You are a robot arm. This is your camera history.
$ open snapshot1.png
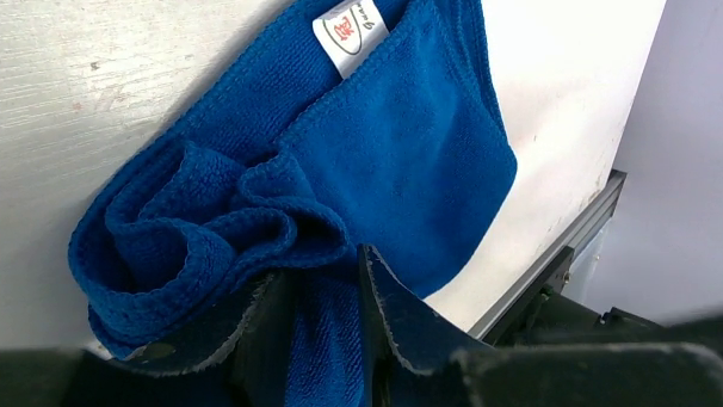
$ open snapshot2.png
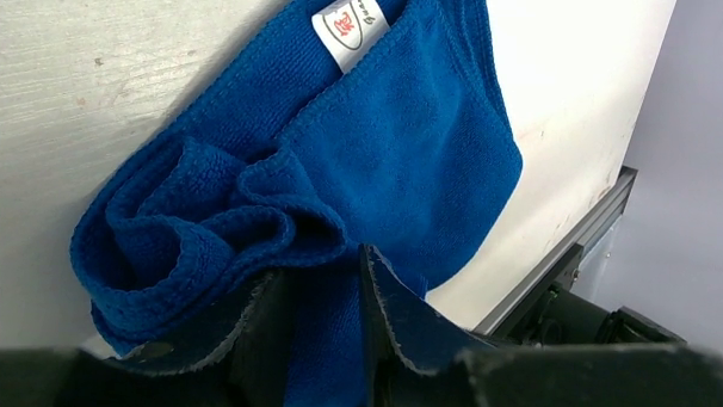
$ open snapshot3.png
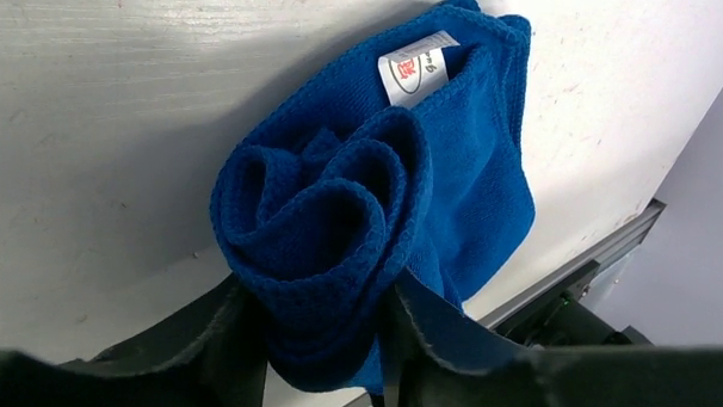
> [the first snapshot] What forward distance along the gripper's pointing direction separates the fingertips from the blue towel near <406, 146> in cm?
5.2 centimetres
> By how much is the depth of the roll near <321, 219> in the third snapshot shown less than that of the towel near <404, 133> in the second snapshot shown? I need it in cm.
7.3 centimetres
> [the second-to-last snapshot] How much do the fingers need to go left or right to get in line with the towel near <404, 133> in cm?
right by 2.9 centimetres
